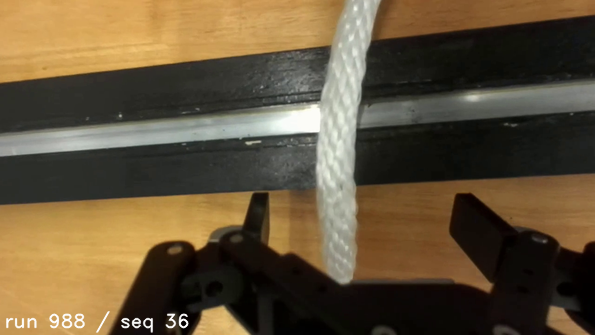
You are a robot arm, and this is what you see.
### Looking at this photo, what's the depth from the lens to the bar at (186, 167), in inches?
6.8

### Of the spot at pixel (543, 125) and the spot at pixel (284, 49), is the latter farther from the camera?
yes

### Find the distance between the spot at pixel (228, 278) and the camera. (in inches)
4.4

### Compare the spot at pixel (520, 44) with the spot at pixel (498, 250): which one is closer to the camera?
spot at pixel (498, 250)

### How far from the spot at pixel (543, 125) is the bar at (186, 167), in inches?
6.6

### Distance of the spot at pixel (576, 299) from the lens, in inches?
4.5

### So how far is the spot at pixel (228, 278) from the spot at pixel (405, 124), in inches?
4.1

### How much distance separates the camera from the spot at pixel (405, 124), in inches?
6.3

